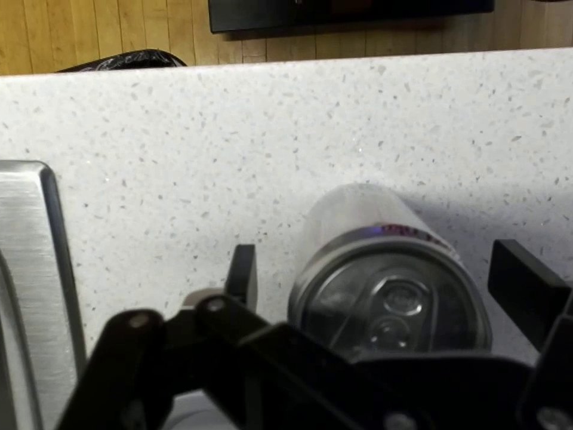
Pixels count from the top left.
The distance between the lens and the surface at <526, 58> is 196mm.
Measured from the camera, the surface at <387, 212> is 144mm away.
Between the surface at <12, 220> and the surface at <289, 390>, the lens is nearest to the surface at <289, 390>.
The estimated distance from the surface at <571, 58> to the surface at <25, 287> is 290mm.
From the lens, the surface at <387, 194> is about 185mm away.
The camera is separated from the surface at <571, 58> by 195mm.
